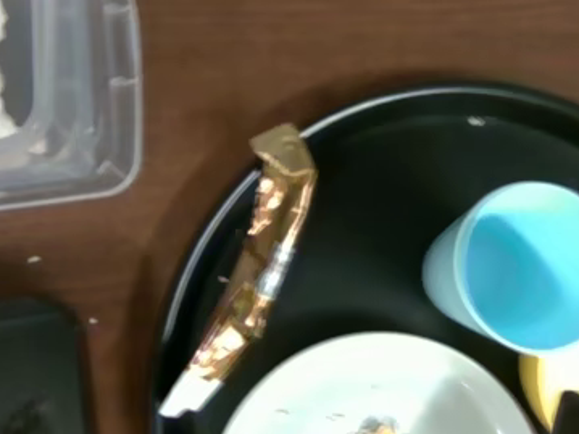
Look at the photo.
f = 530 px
In image pixel coordinates, with x growing rightward, does the gold-brown wrapper have a smaller x value than the blue cup?
=> yes
In a horizontally flipped copy of this image, which side of the blue cup would the gold-brown wrapper be on, right or left?
=> right
